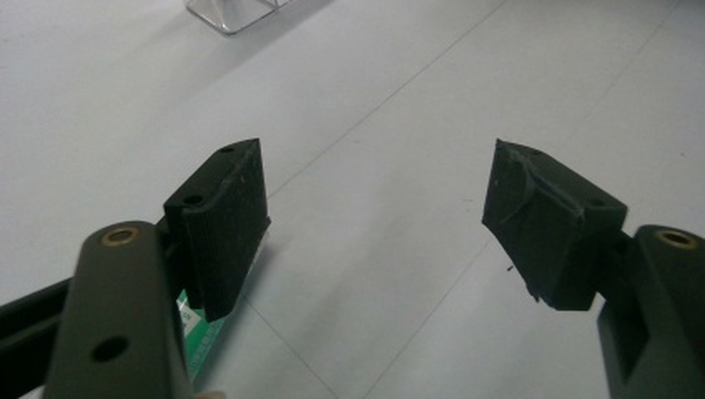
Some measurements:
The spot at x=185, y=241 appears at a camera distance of 80 mm.
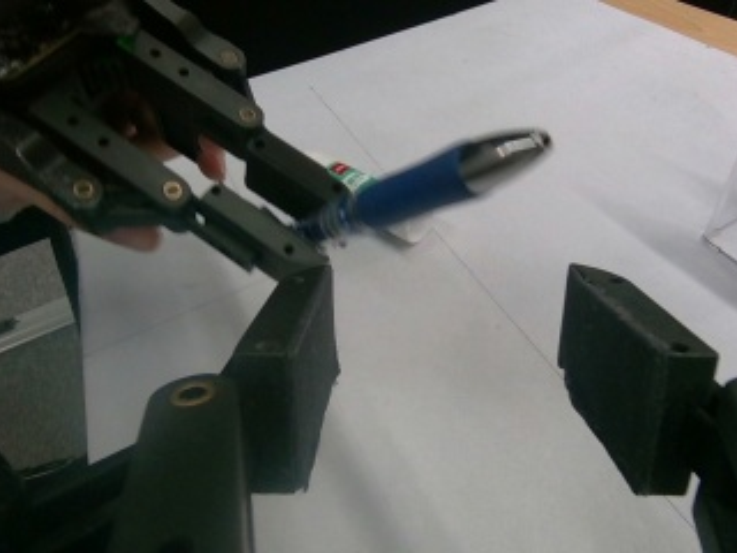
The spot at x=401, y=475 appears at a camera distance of 200 mm.
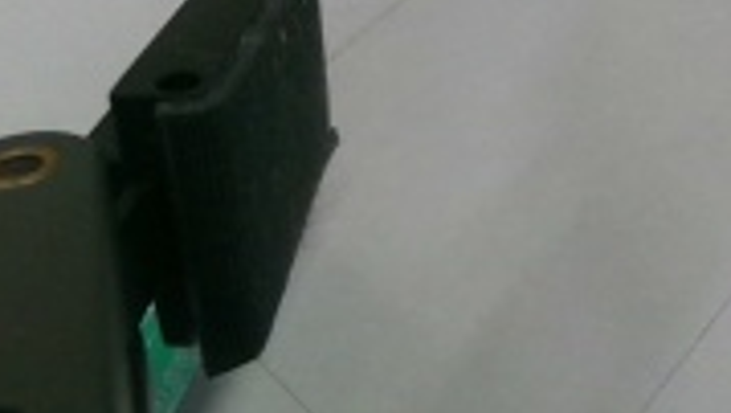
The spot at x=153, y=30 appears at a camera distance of 199 mm.
